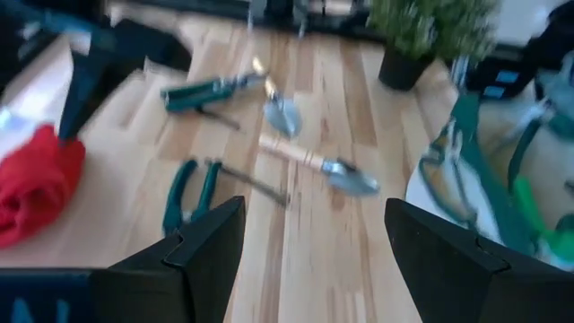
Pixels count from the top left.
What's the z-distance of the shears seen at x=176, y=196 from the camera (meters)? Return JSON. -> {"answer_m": 0.332}
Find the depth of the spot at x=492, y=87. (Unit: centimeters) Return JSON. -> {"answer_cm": 69.6}
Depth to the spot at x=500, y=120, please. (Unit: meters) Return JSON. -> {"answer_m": 0.314}
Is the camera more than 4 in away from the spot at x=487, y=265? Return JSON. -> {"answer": false}
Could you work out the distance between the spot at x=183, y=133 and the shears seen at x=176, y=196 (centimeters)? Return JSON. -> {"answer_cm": 11.1}
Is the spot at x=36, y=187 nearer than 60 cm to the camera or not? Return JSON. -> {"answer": true}
